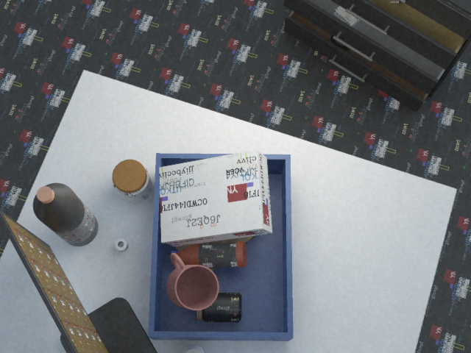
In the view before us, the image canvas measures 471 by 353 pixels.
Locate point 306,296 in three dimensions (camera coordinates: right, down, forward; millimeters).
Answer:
(162, 274, 1556)

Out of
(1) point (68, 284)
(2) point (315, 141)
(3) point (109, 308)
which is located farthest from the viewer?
(2) point (315, 141)

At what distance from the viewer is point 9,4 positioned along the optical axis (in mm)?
2778

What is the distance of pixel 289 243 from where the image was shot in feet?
4.820

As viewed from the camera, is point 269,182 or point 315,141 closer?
point 269,182

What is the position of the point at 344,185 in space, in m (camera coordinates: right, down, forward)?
(0.259, 0.022, 1.630)

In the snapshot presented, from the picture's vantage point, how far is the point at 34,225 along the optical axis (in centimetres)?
160.0

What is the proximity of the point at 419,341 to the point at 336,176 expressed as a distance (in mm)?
1048

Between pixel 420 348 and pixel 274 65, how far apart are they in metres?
1.195

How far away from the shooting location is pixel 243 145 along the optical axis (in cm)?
165.8

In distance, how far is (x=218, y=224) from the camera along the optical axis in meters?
1.426

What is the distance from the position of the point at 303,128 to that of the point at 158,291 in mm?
1291

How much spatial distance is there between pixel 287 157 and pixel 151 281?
40.2cm

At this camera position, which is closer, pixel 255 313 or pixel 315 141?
pixel 255 313

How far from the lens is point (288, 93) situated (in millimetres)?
2673

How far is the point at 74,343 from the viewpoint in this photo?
1.140 meters

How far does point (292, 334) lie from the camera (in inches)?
55.72
